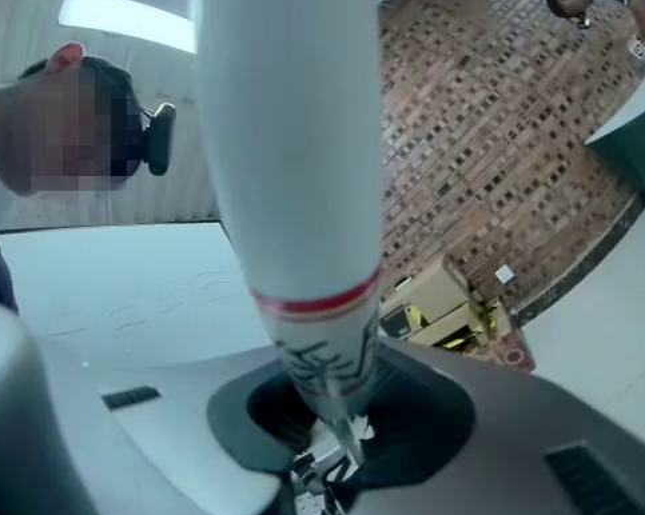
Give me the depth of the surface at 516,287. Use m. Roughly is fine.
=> 0.94 m
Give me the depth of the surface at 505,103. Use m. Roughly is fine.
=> 0.69 m
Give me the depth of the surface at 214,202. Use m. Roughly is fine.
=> 2.55 m
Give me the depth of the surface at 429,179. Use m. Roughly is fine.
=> 1.10 m
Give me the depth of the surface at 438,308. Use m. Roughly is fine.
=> 0.94 m
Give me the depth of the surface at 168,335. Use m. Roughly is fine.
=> 0.61 m
